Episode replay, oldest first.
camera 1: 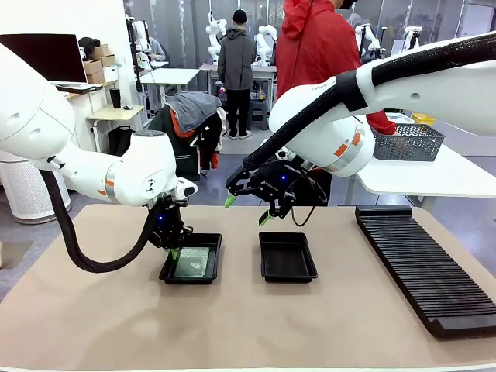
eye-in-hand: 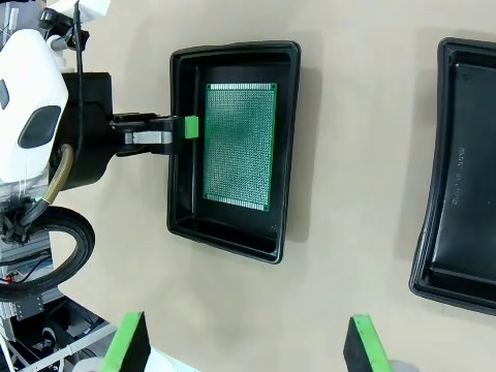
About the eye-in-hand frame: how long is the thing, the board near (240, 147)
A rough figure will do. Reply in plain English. Approximately 12 centimetres.
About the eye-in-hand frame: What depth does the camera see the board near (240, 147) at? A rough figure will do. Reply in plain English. About 35 centimetres from the camera.
